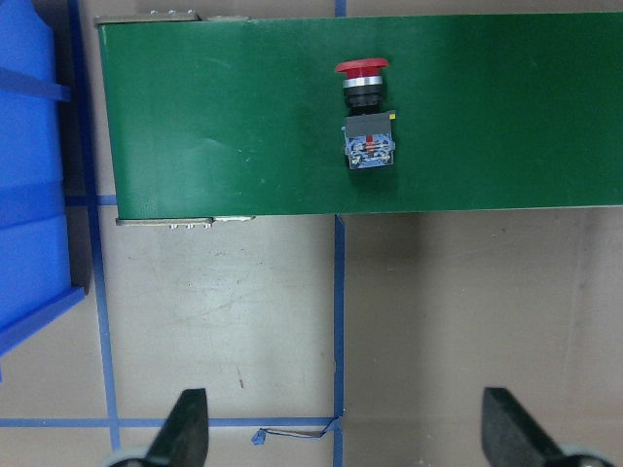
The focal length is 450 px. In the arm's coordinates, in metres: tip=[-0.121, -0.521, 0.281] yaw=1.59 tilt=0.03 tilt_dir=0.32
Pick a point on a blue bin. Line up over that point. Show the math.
Blue bin: at (37, 292)
Spot straight below the gripper: (326, 252)
Gap right in the image ~ -0.250 m
Gap up in the image ~ -0.018 m
Image right, in the arm's axes = (cos(yaw), sin(yaw)) = (cos(1.59), sin(1.59)) = (-0.019, 1.000)
Image up, in the arm's axes = (-sin(yaw), cos(yaw)) = (-1.000, -0.019)
Move = gap right * image right + gap up * image up = -0.250 * (-0.019, 1.000) + (-0.018) * (-1.000, -0.019) = (0.023, -0.250) m
Target = tip + move = (-0.121, -0.521) + (0.023, -0.250) = (-0.098, -0.771) m
Length of the move = sqrt(0.023**2 + (-0.250)**2) = 0.251 m
Already lined up (within 0.02 m)? 0.251 >= 0.02, so no
